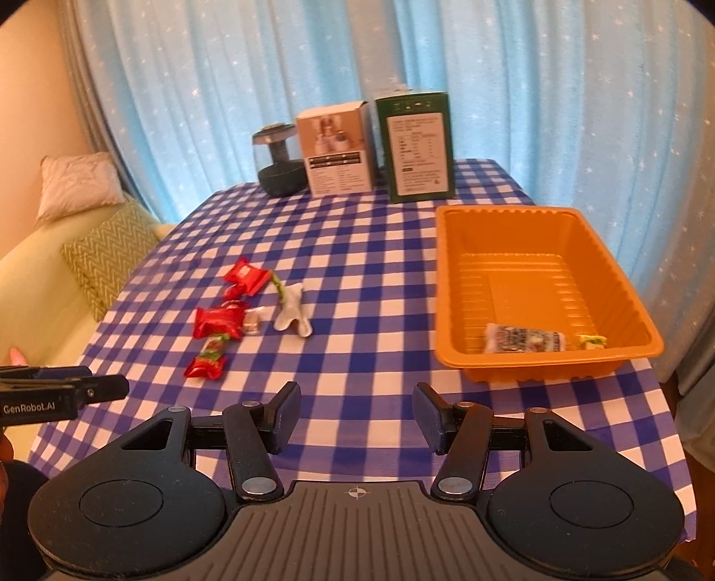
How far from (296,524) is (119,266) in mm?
1430

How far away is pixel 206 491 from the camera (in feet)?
0.170

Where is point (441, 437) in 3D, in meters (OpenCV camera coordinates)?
(0.024, 0.036, 0.088)

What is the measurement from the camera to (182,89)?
0.886 m

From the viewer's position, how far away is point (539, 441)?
68 mm

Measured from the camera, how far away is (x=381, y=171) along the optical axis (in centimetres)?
75.5

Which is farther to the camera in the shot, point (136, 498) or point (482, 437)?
point (482, 437)

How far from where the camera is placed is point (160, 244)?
2.220 ft

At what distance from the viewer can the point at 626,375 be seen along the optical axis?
25.6cm

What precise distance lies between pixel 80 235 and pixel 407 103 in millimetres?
1340

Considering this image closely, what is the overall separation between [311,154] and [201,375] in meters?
0.499

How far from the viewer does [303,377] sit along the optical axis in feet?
1.120

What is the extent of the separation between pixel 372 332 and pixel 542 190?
74.8 cm

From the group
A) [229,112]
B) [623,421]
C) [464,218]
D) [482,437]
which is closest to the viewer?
[482,437]

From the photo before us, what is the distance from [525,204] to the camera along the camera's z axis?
537 millimetres

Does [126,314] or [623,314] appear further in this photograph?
[126,314]

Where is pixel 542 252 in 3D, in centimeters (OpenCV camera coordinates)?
(26.5, -8.1, 42.2)
